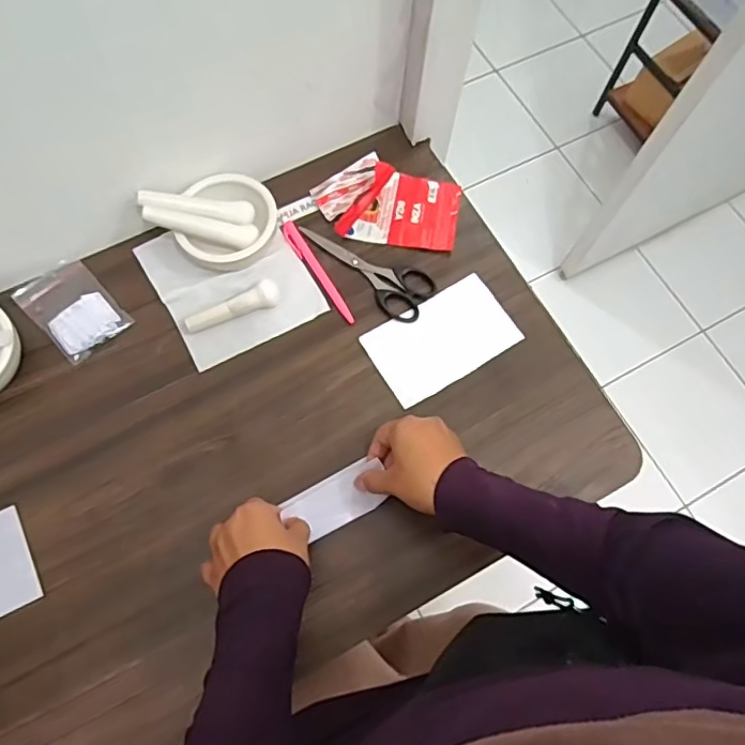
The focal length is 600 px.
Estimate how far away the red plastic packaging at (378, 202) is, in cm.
61.8
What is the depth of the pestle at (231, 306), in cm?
57.5
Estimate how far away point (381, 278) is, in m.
0.606
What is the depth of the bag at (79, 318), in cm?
57.9
